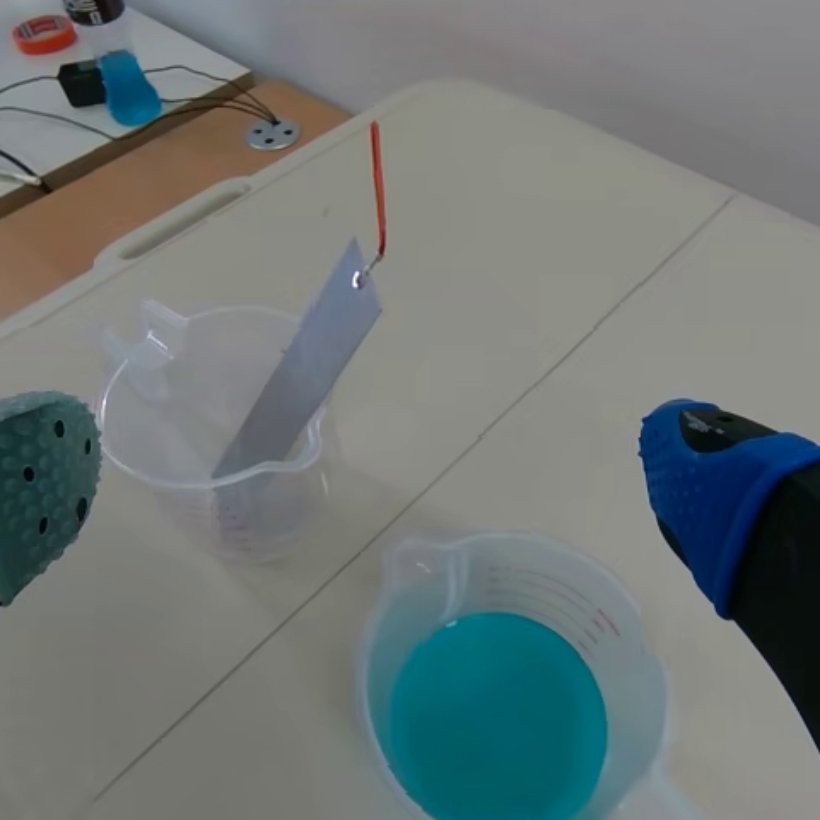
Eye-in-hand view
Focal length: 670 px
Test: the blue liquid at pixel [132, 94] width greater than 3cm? Yep.
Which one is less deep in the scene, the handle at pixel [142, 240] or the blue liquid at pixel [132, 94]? handle
